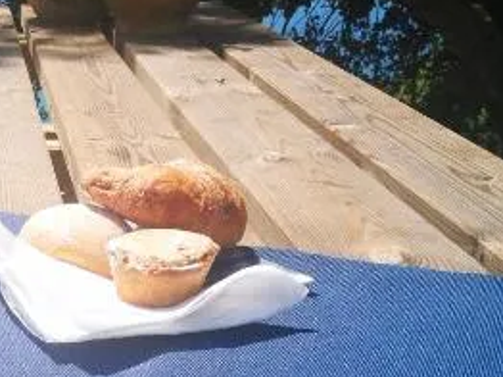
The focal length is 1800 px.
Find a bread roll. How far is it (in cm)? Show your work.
Pixel: (173, 199)
Edges: (85, 179), (246, 212)
Apparent span = √((246 − 85)² + (212 − 179)²) = 164 px
True span ≈ 12.2 cm
Depth = focal length × true span / apparent span = 1800 × 12.2 / 164 = 133.9 cm
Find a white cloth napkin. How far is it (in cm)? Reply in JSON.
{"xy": [98, 302], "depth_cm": 121.1}
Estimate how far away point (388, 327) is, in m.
1.204
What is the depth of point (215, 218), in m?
1.336
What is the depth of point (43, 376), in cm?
113.0
